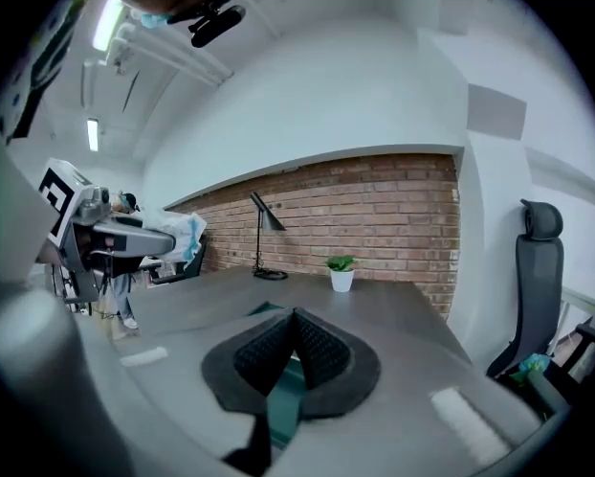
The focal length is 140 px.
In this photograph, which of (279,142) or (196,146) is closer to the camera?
(279,142)

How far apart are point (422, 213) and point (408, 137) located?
0.384 meters

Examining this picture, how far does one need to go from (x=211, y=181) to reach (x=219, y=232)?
1.554 ft

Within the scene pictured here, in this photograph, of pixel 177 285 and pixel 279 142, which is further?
pixel 279 142

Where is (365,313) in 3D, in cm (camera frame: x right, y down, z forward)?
(23.6, 25.9, 44.2)

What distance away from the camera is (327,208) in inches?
32.95

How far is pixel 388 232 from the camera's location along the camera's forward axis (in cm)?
70.2

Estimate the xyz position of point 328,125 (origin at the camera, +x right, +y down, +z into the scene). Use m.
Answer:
(0.173, -0.612, 0.663)

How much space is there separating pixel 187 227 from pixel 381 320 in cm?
54.6

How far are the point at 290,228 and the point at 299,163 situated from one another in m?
0.415

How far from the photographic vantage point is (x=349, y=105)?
60.0 centimetres

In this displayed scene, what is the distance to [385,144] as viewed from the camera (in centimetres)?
55.6

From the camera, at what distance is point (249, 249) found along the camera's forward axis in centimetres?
111.7

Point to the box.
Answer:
(284, 398)

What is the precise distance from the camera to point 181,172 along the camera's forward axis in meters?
1.407

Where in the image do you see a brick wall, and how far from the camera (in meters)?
(390, 213), 0.693 meters

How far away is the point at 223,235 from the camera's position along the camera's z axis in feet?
4.110

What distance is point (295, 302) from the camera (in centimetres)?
55.8
